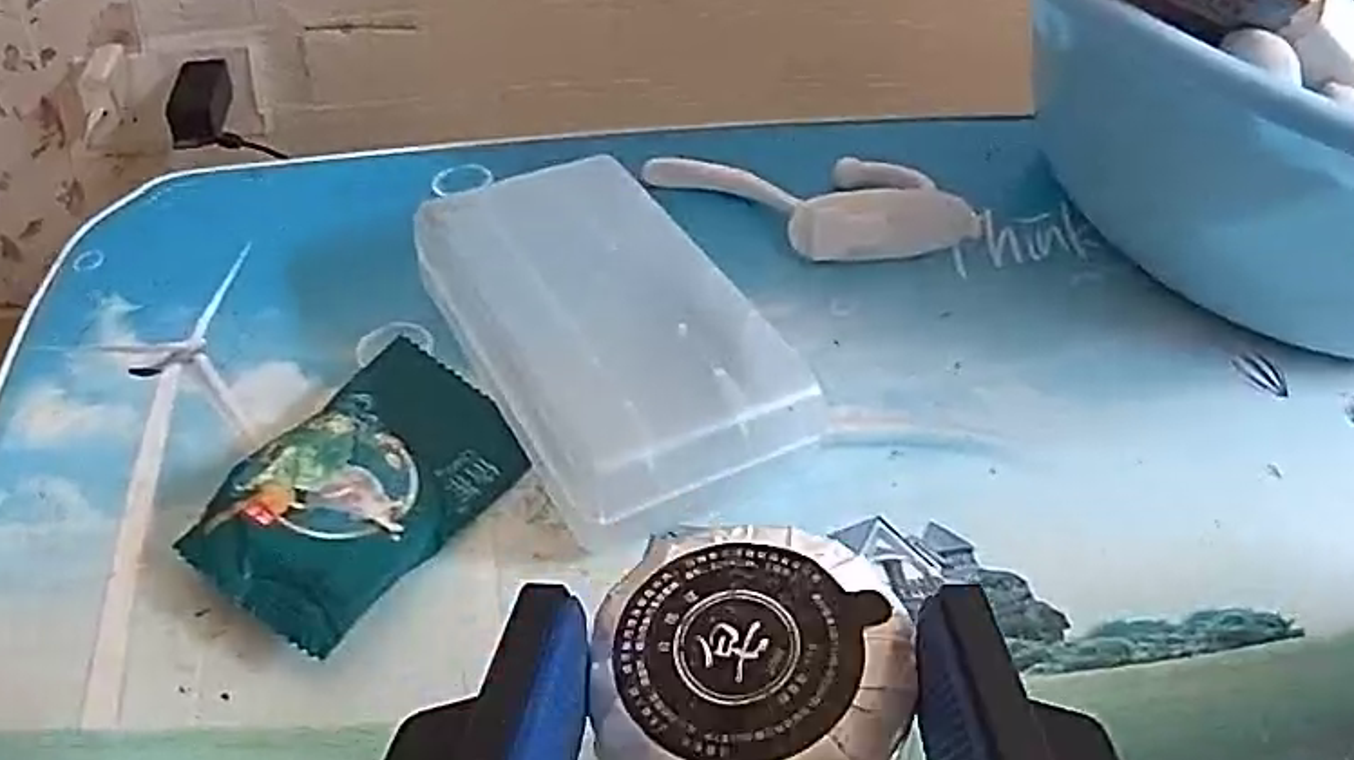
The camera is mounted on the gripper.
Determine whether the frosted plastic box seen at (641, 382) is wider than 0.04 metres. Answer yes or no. Yes.
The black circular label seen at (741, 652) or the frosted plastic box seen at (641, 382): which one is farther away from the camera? frosted plastic box
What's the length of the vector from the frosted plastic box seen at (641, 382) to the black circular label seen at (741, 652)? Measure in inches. 5
